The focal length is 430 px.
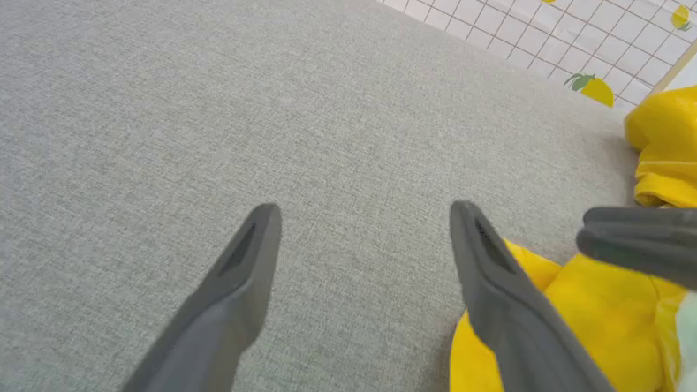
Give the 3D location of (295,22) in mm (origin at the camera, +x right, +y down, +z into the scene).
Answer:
(-40, -132, 321)

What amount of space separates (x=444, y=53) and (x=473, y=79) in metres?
0.05

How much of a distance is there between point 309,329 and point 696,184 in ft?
0.83

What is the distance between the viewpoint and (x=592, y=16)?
0.81 m

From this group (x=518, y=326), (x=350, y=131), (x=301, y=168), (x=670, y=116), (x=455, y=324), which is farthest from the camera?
(x=670, y=116)

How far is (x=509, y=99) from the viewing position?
1.116 feet

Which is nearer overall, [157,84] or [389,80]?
[157,84]

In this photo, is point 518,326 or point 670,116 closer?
point 518,326

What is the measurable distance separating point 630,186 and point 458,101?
13.4cm

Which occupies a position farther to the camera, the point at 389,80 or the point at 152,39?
the point at 389,80

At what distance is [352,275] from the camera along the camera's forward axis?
0.600ft

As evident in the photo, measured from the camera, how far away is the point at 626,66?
0.85 m

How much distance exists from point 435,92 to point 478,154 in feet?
0.21

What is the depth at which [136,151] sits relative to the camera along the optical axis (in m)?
0.19

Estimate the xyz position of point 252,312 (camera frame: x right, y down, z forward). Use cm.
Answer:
(-1.9, 2.3, 8.5)

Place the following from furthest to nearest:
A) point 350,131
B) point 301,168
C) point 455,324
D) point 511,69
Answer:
point 511,69, point 350,131, point 301,168, point 455,324

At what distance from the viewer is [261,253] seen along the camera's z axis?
0.09 meters

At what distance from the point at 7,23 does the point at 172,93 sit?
10.8 centimetres

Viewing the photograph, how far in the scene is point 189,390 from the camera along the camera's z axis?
0.07 meters

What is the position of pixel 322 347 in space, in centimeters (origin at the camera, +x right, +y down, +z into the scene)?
(-1.0, 5.6, 16.1)

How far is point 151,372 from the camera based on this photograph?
67 millimetres

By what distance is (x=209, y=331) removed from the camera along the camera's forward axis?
0.07 metres

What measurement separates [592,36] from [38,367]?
38.43 inches
